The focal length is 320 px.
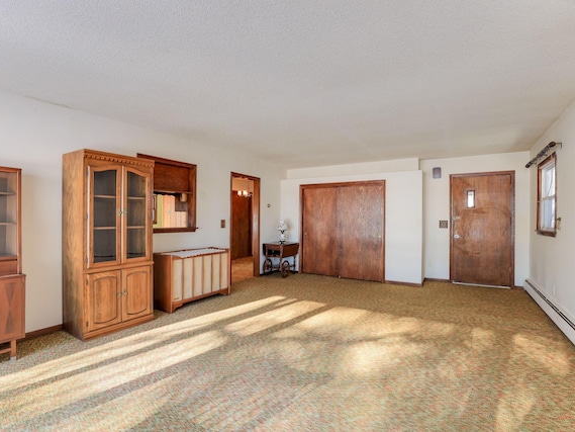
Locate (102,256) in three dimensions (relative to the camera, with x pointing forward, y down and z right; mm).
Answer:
(3244, 410, -1873)

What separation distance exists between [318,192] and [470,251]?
9.69 ft

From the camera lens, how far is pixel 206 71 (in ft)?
8.31

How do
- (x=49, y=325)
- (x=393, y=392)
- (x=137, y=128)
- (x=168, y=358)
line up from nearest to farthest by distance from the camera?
(x=393, y=392) → (x=168, y=358) → (x=49, y=325) → (x=137, y=128)

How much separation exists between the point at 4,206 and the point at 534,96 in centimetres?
485

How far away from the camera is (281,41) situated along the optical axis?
2106 mm

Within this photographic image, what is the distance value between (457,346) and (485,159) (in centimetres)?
385

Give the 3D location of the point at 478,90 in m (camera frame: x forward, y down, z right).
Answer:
(2.86, -1.10, 1.68)

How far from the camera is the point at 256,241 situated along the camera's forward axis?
6364 mm

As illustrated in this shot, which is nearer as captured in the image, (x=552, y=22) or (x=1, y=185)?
(x=552, y=22)

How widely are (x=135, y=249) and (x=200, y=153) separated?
1.94 m

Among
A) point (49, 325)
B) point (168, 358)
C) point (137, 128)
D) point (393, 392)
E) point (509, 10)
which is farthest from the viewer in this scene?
point (137, 128)

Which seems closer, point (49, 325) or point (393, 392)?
point (393, 392)

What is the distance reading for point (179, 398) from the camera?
84.1 inches

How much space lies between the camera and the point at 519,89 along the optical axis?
284 centimetres

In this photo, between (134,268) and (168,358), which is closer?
(168,358)

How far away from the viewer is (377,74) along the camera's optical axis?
8.40 ft

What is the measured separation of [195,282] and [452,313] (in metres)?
3.31

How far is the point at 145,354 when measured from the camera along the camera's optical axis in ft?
9.12

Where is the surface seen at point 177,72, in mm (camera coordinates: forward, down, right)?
(2549, -1137, -875)

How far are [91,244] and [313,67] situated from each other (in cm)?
262

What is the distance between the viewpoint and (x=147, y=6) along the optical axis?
1751 millimetres

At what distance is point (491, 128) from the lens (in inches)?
159
